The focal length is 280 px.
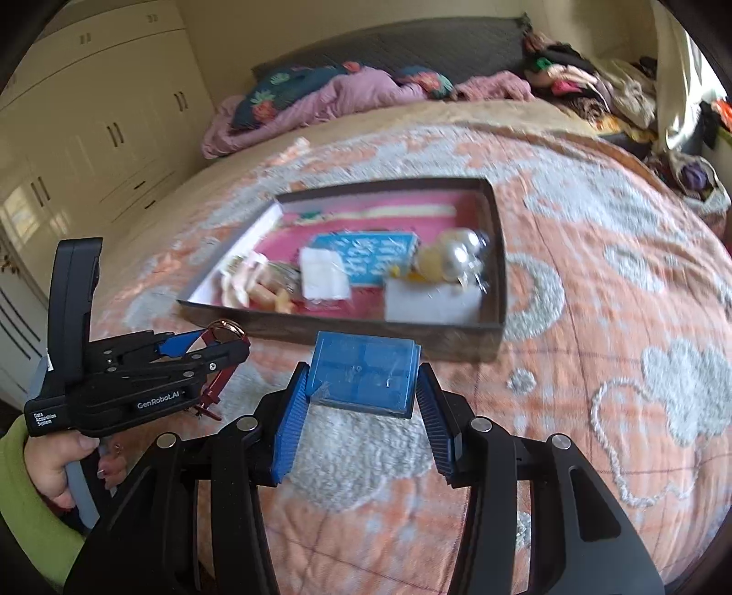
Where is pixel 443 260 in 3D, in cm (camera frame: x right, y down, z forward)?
(4.9, -2.4, 16.5)

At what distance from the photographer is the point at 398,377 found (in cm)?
10.6

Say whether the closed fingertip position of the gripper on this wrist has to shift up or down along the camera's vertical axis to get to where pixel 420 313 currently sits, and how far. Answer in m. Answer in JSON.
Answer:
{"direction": "up", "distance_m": 0.028}

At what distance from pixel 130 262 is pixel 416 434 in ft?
2.622

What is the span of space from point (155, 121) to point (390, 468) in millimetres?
2828

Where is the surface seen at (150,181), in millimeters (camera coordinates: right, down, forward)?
(-1786, -998, 1695)

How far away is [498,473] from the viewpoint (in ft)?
0.172

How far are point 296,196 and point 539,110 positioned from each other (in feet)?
3.509

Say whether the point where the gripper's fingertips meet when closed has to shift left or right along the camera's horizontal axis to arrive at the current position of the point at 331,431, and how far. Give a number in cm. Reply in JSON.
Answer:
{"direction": "left", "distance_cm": 2.2}

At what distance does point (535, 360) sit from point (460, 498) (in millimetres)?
100

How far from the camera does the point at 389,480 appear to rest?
0.461 feet

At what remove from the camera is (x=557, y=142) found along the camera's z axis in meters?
0.424

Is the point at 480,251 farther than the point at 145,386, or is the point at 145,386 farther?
the point at 480,251

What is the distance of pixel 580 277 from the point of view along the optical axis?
189 millimetres

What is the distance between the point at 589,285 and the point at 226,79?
3.109 meters

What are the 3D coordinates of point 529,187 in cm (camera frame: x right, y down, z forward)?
(23.2, -15.8, 32.2)

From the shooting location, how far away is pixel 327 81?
3.914 ft

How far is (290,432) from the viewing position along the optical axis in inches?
3.14

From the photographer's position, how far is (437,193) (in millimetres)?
321

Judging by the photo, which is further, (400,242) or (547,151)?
(547,151)

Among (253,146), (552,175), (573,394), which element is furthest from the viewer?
(253,146)

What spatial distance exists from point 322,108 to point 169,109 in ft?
5.704

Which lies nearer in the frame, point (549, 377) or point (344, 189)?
point (549, 377)

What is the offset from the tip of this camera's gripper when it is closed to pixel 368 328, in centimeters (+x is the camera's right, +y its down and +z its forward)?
(0.2, -1.8, 5.0)

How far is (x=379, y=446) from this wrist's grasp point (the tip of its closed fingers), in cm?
6.3

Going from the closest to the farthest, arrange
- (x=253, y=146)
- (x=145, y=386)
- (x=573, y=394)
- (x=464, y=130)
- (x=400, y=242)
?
1. (x=145, y=386)
2. (x=573, y=394)
3. (x=400, y=242)
4. (x=464, y=130)
5. (x=253, y=146)

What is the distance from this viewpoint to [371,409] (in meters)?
0.103
